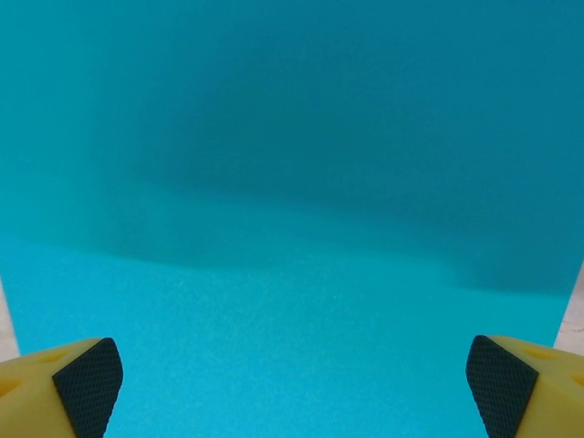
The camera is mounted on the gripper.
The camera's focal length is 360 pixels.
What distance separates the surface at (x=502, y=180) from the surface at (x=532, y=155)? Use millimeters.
Approximately 9 millimeters

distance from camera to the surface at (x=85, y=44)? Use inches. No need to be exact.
Approximately 4 inches

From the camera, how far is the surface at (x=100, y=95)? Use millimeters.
Approximately 101 millimeters

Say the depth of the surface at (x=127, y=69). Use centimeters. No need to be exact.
Approximately 10 centimeters

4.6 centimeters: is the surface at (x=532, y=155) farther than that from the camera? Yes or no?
Yes

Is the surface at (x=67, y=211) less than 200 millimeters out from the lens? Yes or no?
Yes

